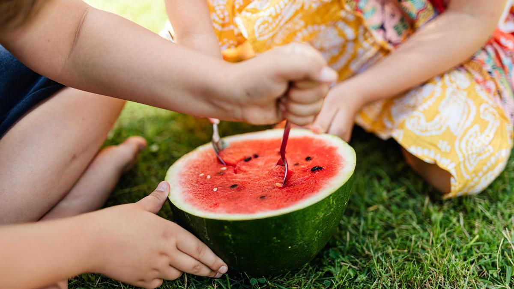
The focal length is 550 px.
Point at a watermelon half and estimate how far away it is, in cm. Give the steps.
Position in the image: (261, 200)
Edges: (172, 209), (351, 186)
Size in pixels = √((351 - 172)² + (209 - 186)²) = 180 px
True size ≈ 21.5 cm
Depth = focal length × true size / size in pixels = 550 × 21.5 / 180 = 65.7 cm
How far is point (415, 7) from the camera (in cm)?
85.5
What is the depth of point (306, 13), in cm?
84.4
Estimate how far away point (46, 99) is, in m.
0.774
